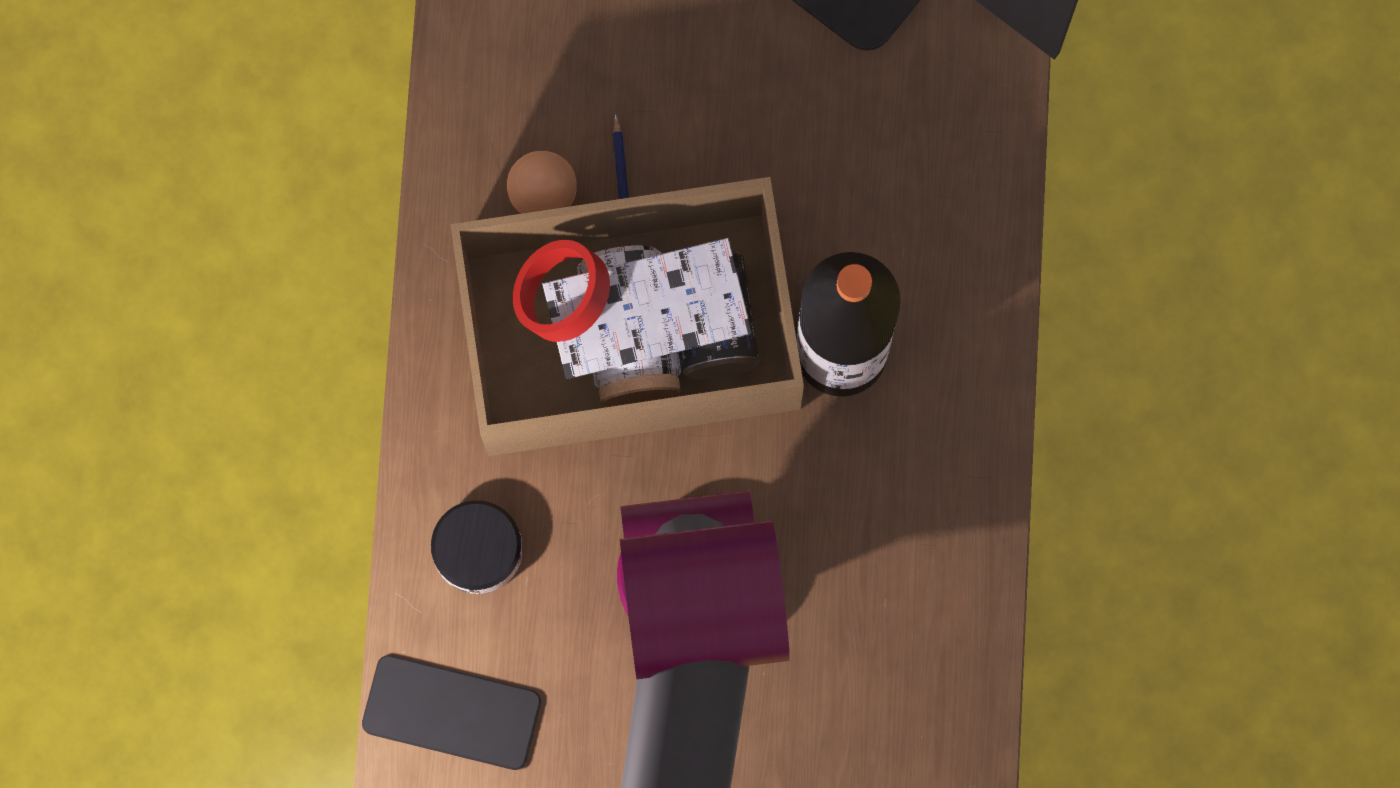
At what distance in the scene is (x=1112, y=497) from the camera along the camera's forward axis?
13.835ft

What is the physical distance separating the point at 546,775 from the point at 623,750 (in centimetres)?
7.6

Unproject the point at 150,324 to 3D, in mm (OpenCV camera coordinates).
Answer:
(-669, -85, 4260)

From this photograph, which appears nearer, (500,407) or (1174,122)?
(500,407)

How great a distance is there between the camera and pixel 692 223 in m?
3.35

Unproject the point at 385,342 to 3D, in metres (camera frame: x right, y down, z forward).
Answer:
(-0.382, -0.063, 4.255)

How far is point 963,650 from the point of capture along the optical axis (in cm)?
329.0

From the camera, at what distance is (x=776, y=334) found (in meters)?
3.34

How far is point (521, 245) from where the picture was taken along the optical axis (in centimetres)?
333.6

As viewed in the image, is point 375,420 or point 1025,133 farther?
point 375,420

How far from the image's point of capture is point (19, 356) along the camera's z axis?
13.953ft

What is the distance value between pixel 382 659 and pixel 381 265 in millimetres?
1075

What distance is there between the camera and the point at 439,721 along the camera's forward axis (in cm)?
327.1

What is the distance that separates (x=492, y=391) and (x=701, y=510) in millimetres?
310

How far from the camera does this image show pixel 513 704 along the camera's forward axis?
3.27 metres

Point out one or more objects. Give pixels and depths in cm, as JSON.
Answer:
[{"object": "ball", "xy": [541, 182], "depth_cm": 330.6}, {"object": "pen", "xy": [620, 161], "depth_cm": 336.8}]

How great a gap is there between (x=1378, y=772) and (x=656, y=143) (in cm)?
134.0
